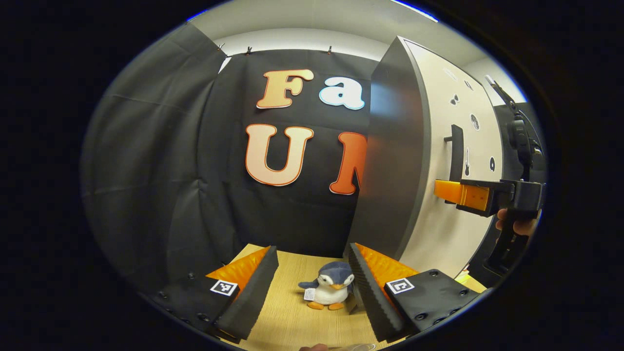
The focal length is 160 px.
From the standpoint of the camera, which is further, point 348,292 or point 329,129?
point 329,129

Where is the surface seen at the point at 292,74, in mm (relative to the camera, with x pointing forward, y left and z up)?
(691, 100, 658)

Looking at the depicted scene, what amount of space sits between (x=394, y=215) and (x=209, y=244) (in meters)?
0.911

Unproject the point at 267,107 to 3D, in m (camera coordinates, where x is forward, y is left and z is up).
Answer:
(0.683, 0.211, 0.402)

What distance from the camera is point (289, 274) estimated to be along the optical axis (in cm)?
52.3

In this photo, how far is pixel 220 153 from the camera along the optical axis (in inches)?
27.55

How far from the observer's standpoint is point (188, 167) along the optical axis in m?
0.590

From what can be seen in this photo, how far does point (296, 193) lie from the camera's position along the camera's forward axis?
0.685 m

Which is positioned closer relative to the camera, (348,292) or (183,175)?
(348,292)

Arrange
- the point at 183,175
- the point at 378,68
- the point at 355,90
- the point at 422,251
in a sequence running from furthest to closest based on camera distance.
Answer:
the point at 355,90, the point at 183,175, the point at 378,68, the point at 422,251

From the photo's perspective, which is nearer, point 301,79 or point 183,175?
point 183,175

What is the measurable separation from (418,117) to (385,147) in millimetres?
163

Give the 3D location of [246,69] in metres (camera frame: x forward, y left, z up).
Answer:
(0.682, 0.397, 0.768)

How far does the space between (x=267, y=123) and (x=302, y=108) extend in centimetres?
18.4

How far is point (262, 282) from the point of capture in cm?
8.9

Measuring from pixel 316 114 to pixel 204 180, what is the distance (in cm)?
66.8

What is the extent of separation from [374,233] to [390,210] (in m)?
0.092

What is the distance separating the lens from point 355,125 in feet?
2.176

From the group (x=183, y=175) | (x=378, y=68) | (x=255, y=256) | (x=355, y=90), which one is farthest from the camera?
(x=355, y=90)

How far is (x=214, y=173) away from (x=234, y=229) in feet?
1.235

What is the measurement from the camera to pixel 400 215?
242 mm

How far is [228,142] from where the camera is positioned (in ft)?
2.327

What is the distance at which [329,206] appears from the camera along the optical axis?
67.5 cm
